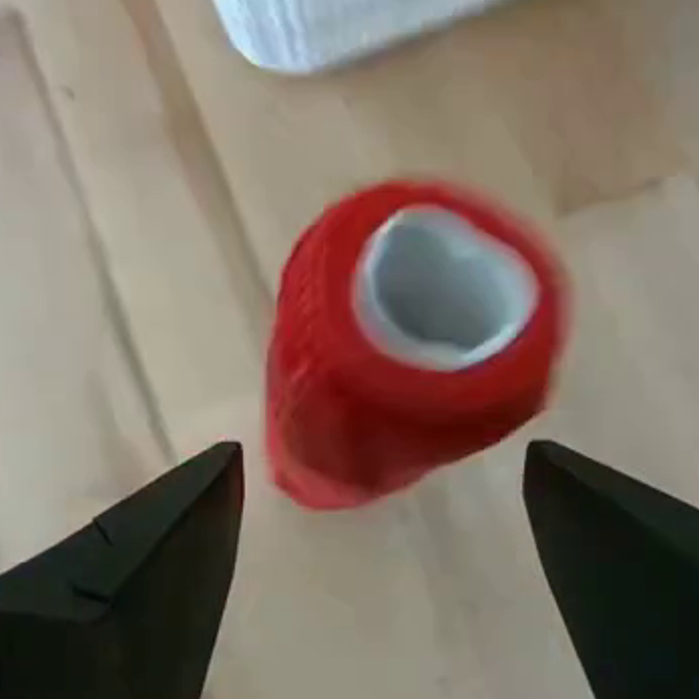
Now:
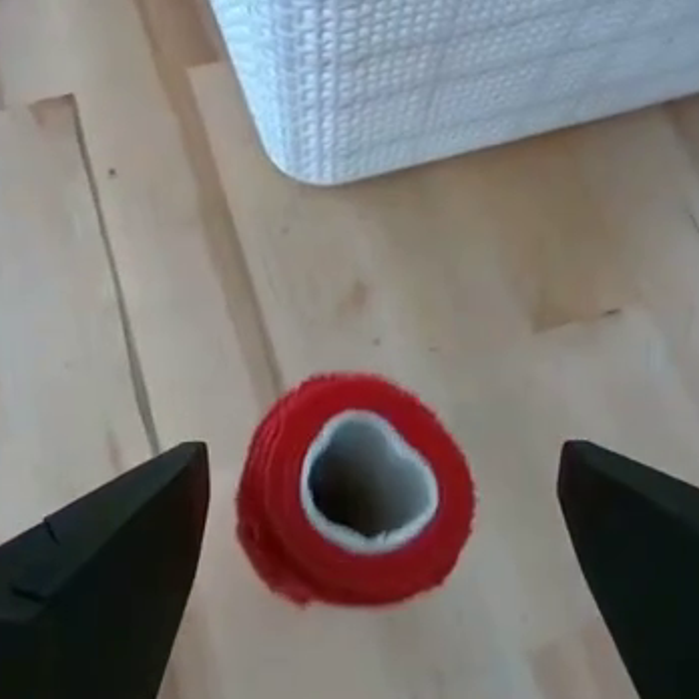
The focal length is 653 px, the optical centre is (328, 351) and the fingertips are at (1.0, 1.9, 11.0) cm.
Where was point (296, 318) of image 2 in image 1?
[282, 226]
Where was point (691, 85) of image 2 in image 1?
out of view
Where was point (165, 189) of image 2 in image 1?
[128, 103]
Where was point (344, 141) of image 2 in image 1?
[313, 13]
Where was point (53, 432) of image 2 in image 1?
[33, 383]
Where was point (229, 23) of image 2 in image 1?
out of view
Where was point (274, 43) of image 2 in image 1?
out of view
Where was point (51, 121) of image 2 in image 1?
out of view
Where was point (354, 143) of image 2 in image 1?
[326, 14]
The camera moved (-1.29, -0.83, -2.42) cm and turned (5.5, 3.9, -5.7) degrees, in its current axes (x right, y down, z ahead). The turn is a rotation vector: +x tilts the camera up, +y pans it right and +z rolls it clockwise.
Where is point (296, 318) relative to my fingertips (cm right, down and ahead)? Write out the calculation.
Match in image 1: (282, 226)
Lens distortion: small
Corrected for the turn = (282, 226) rotated by (-5.5, -3.9, 5.7) degrees = (248, 283)
Shift in x = 248 − 296 = -48 px
Pixels from centre = 248 − 328 = -80 px
Depth = (focal length × move right − pixels from centre × move ahead) / shift = (653 × (-1.29) − (-80) × (-2.42)) / (-48) = (-842.37 − 193.6) / (-48) = -1035.97 / (-48) = 21.6 cm
Right of the camera = (x − centre x) × depth / focal length = (296 − 328) × 21.6 / 653 = -1.1 cm
Down from the camera = (y − centre y) × depth / focal length = (318 − 351) × 21.6 / 653 = -1.1 cm
From the fingertips = (right, down, depth) − fingertips = (-1.1, -1.1, 21.6) − (1.0, 1.9, 11.0) = (-2.1, -3.0, 10.6) cm
Would the fingertips close on that exact spot? no
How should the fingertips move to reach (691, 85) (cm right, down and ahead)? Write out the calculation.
Match in image 1: out of view, so can't triangulate
Estimated depth ≈ 25.0 cm
Right of the camera ≈ 14.1 cm
Down from the camera ≈ -10.3 cm
From the fingertips = (right, down, depth) − fingertips = (14.1, -10.3, 25.0) − (1.0, 1.9, 11.0) = (13.1, -12.2, 14.0) cm
Would the fingertips close on that exact spot? no
